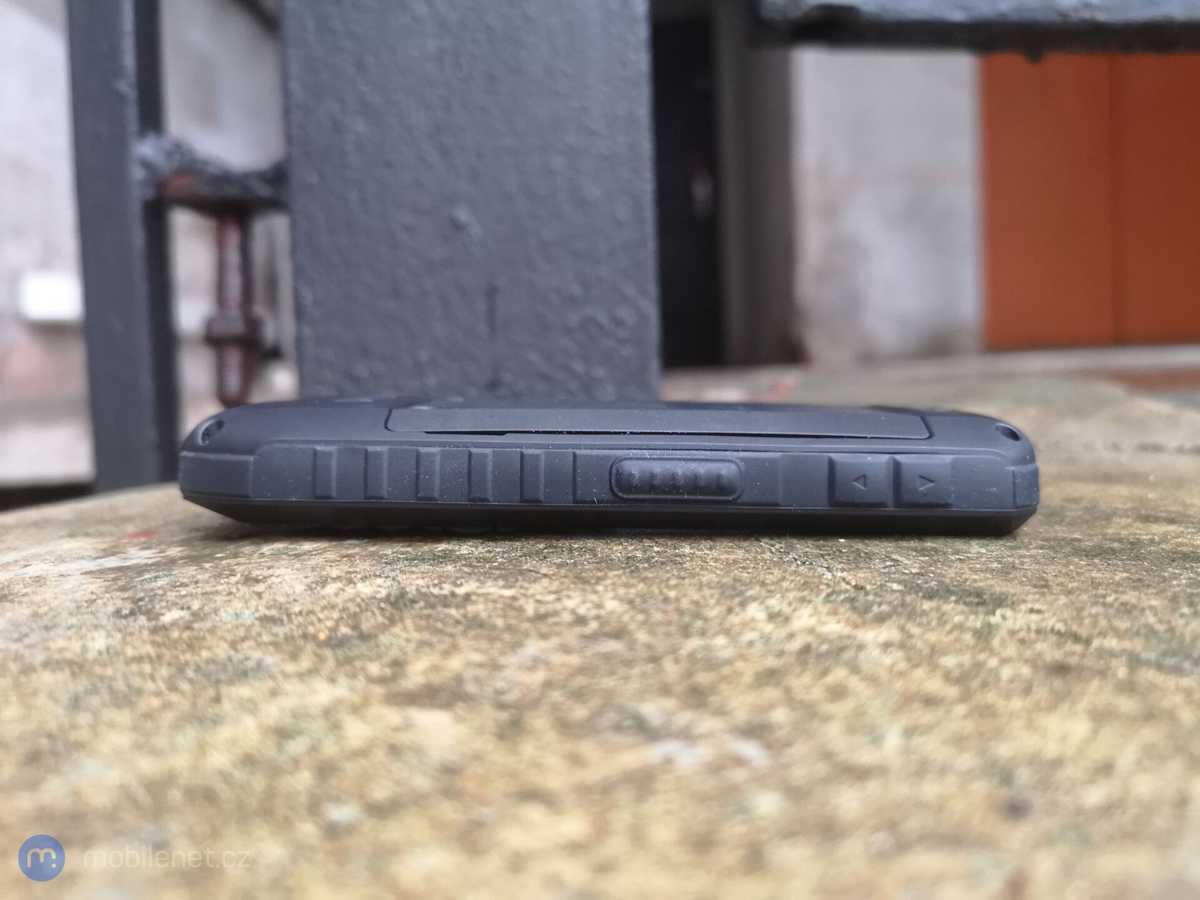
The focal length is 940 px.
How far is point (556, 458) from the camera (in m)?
0.16
